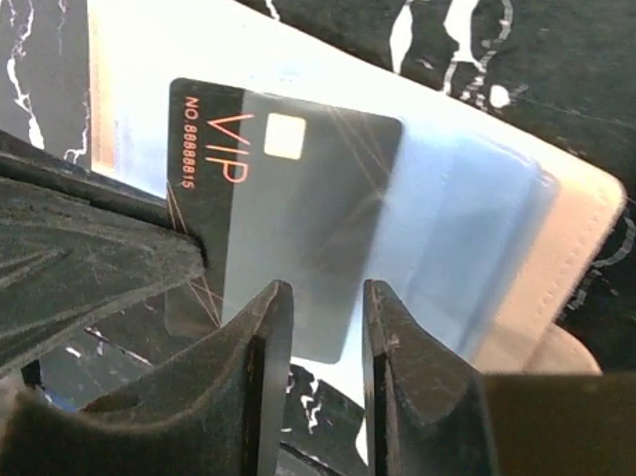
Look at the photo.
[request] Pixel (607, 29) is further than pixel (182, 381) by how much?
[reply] 2.8 centimeters
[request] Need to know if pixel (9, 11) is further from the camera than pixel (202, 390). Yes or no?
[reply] yes
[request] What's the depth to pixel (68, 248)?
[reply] 14.5 centimeters
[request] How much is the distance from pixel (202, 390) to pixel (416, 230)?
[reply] 8.4 centimeters
